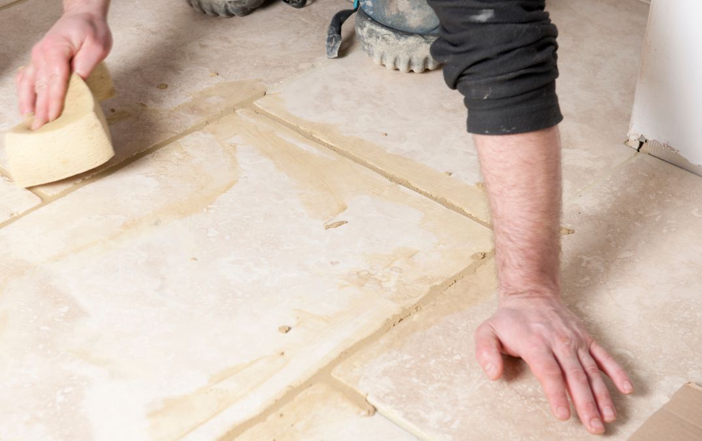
[INFO] the grout sponge at (64,136) distance from lens (feet): 4.3
[INFO] distance camera to pixel (318,279) (feet): 4.0
[INFO] pixel (302,281) camera range (feet): 4.0
[INFO] pixel (663,83) depth (feet): 4.4
[INFO] pixel (265,302) depth from viewpoint (feet): 3.9
[INFO] est. distance the grout sponge at (64,136) to pixel (663,83) (feet): 2.3
